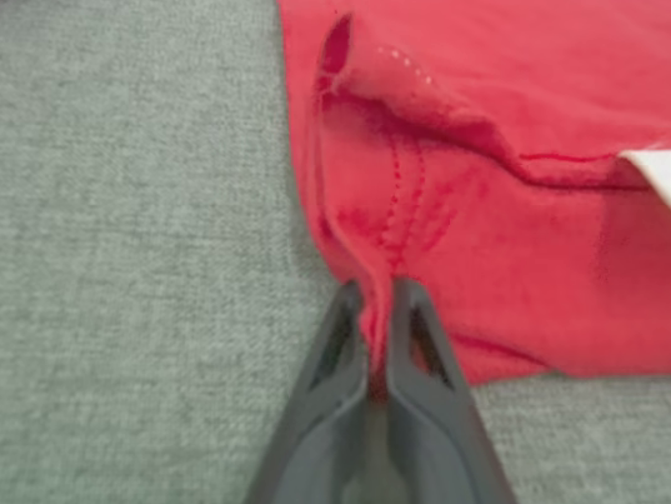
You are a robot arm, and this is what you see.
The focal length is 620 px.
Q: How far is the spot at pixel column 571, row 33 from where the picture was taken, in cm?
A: 16.5 cm.
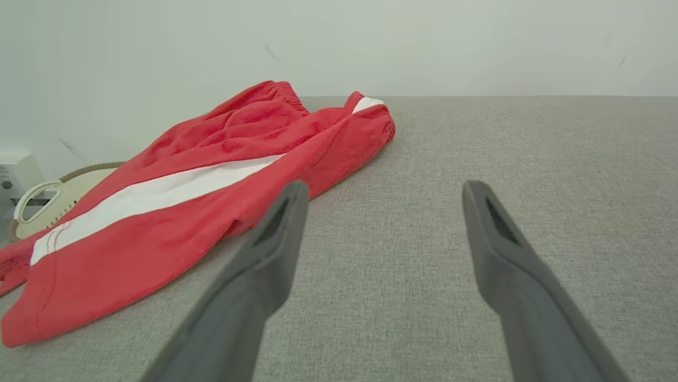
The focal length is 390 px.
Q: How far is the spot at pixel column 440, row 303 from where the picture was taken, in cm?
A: 21.1 cm.
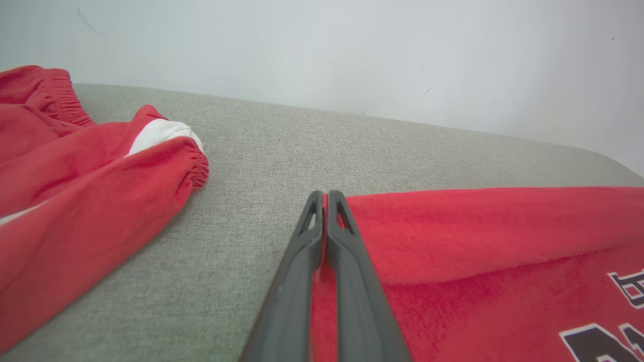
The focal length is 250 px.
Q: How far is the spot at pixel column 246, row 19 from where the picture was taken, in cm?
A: 35.8 cm.
